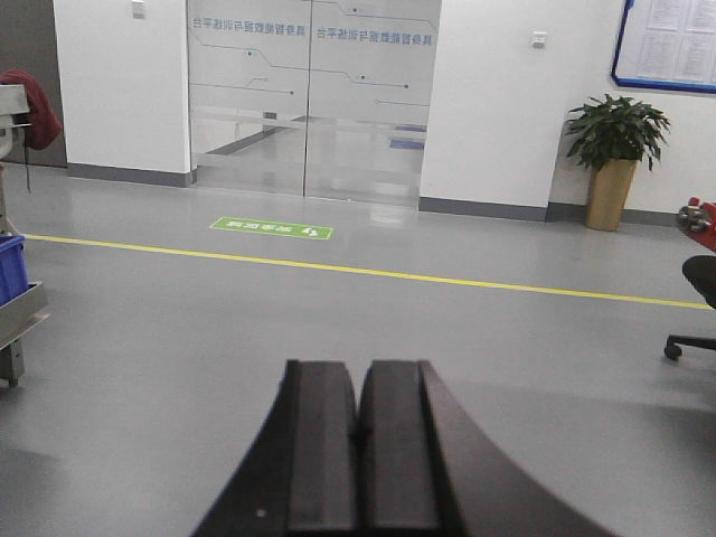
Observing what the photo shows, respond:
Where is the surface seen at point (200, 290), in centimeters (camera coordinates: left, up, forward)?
(72.6, -17.7, 249.5)

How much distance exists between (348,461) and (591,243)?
3907 millimetres

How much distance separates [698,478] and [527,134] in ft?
9.520

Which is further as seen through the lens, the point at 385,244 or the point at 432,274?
the point at 385,244

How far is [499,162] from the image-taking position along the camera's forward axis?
4.085m

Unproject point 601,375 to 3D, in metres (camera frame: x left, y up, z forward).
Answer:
(-0.884, -0.458, 2.042)

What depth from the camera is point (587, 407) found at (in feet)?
6.003

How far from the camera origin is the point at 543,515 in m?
0.076

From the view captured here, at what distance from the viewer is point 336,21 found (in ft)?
13.025

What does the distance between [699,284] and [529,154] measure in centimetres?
219.6

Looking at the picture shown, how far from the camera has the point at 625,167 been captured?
3.906 m

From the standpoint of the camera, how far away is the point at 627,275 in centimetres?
310.4

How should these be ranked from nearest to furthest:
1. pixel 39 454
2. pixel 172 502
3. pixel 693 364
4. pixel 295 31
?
1. pixel 172 502
2. pixel 39 454
3. pixel 693 364
4. pixel 295 31

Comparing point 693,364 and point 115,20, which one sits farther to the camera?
point 115,20

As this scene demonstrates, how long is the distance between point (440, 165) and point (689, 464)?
2861 millimetres

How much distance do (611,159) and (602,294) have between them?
4.947ft

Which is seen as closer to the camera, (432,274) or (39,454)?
(39,454)

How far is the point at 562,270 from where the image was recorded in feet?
10.281

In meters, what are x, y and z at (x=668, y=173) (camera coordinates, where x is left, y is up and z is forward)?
(-2.321, 0.586, 4.194)

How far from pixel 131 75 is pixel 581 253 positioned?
3434 mm

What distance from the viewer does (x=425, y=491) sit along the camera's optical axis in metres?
0.086

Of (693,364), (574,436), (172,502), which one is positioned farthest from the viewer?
(693,364)

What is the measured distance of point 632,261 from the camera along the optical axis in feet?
11.064
